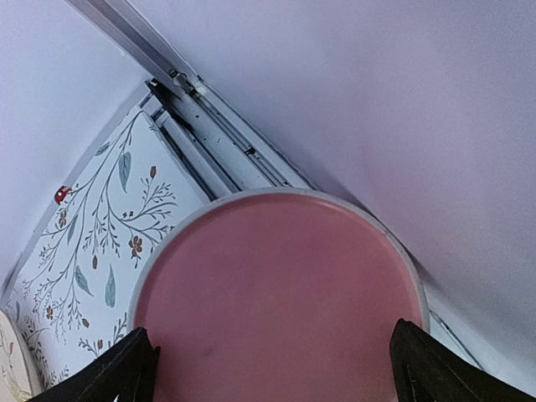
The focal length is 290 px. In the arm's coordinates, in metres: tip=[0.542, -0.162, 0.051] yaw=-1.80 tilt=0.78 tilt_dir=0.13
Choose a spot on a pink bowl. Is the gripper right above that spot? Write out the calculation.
Pink bowl: pixel (274, 297)
Spot straight below the gripper: (273, 345)
Gap right in the picture ~ 0.000 m
Gap up in the picture ~ 0.017 m
Picture right, in the arm's axes = (cos(yaw), sin(yaw)) = (cos(-1.80), sin(-1.80)) = (-0.227, -0.974)
Picture up, in the arm's axes = (-sin(yaw), cos(yaw)) = (0.974, -0.227)
Move = gap right * picture right + gap up * picture up = 0.000 * (-0.227, -0.974) + 0.017 * (0.974, -0.227) = (0.017, -0.004) m
Target = tip + move = (0.542, -0.162) + (0.017, -0.004) = (0.559, -0.166) m
Length of the move = sqrt(0.017**2 + (-0.004)**2) = 0.017 m
Lined up (within 0.02 m)? 0.017 < 0.02, so yes
